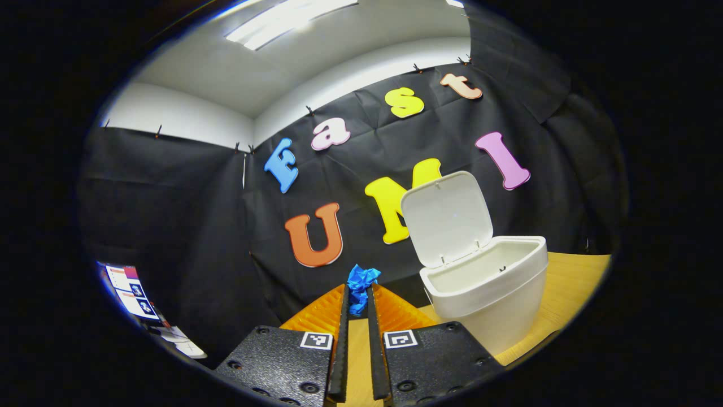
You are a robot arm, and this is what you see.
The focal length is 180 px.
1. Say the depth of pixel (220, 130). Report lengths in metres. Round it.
1.01
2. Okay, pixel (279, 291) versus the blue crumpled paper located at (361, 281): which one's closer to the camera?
blue crumpled paper located at (361, 281)
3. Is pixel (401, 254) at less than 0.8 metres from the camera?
yes
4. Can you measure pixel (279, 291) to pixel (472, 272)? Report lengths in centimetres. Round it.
84
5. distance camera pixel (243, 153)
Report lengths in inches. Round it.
42
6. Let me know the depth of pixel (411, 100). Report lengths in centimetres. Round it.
78
